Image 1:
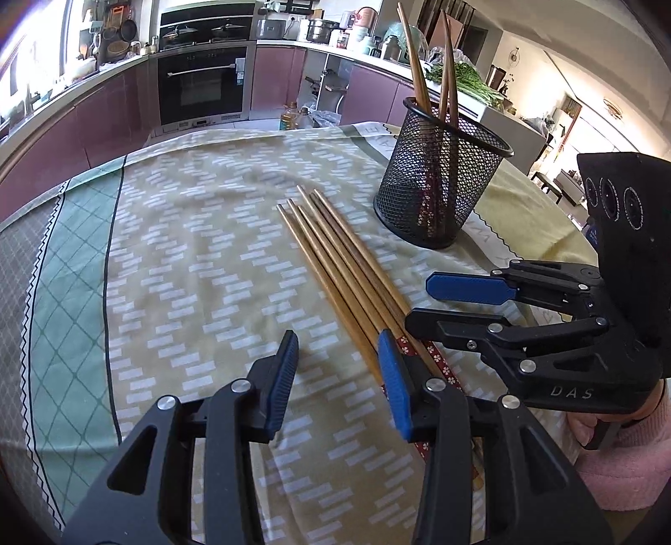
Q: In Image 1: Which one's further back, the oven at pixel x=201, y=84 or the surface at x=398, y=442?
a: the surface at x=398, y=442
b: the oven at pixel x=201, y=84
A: b
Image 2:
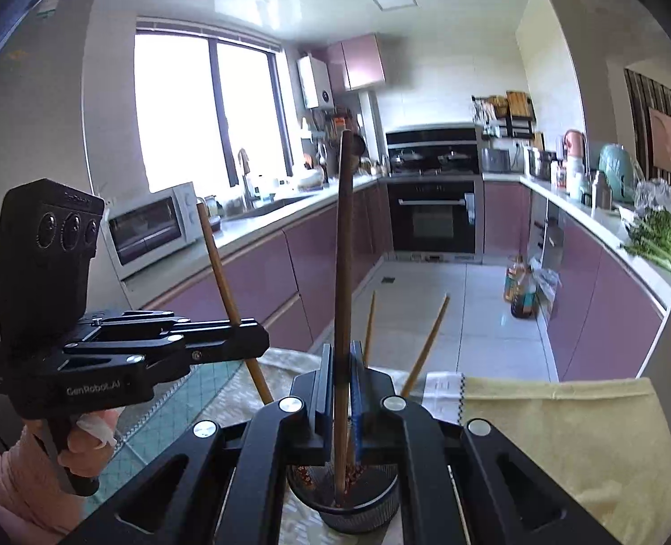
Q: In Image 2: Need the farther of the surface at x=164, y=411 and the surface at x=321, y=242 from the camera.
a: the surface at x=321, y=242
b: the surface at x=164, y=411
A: a
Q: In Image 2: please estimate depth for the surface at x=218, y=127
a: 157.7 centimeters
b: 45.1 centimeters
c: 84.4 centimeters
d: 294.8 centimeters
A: a
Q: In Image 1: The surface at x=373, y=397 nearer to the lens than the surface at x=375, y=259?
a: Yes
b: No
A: a
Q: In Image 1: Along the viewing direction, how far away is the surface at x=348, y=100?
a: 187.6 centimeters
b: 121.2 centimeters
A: b
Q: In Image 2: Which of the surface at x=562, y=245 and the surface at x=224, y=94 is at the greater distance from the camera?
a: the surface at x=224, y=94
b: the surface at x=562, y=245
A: a
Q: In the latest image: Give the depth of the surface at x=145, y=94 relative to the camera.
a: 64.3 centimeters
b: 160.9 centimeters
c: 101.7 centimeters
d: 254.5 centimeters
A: c
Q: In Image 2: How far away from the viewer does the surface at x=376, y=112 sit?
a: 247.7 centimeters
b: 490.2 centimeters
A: a
